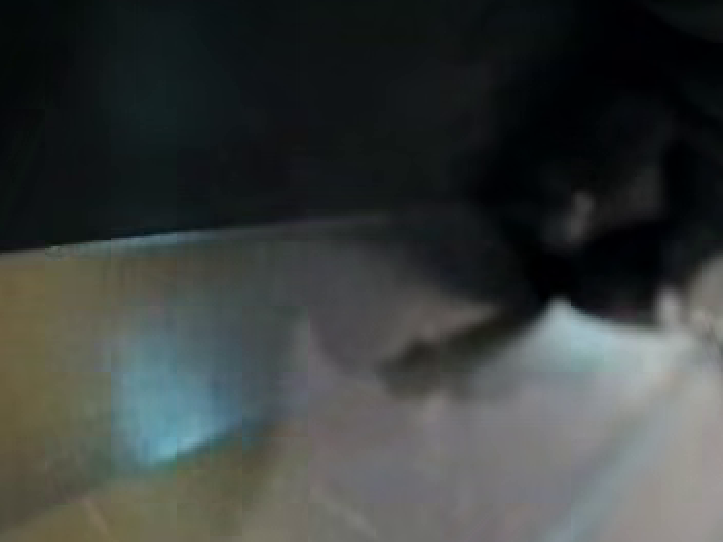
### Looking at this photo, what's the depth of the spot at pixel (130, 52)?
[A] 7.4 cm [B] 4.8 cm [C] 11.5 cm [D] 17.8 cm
[B]

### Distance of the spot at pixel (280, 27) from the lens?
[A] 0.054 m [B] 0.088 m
[A]

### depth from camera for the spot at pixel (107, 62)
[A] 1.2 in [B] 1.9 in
[B]

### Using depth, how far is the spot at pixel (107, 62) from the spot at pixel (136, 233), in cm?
2.3 cm

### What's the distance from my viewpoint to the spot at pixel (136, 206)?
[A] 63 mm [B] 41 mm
[A]

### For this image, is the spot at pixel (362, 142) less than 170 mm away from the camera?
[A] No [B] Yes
[B]

